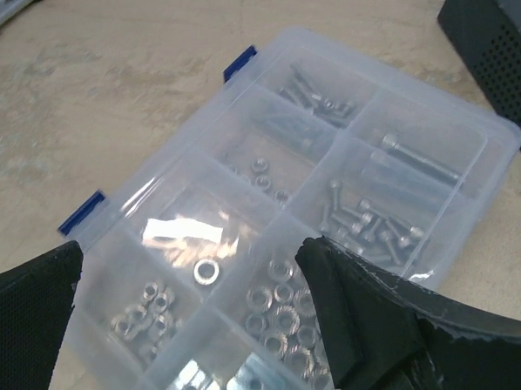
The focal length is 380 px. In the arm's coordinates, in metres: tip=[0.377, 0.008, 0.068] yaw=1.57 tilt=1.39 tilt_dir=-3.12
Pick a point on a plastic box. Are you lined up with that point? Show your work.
Plastic box: pixel (317, 133)
Spot straight below the gripper: (213, 279)
Error right in the image ≈ 0.058 m
Error up in the image ≈ 0.069 m
Image right, in the arm's axes = (cos(yaw), sin(yaw)) = (cos(1.57), sin(1.57)) = (0.001, 1.000)
Image up, in the arm's axes = (-sin(yaw), cos(yaw)) = (-1.000, 0.001)
Move = error right · image right + error up · image up = 0.058 · (0.001, 1.000) + 0.069 · (-1.000, 0.001) = (-0.069, 0.058) m
New position = tip + move = (0.377, 0.008) + (-0.069, 0.058) = (0.308, 0.066) m
Distance to move = √((-0.069)² + 0.058²) = 0.090 m
Lined up (within 0.02 m)? 0.090 ≥ 0.02, so no
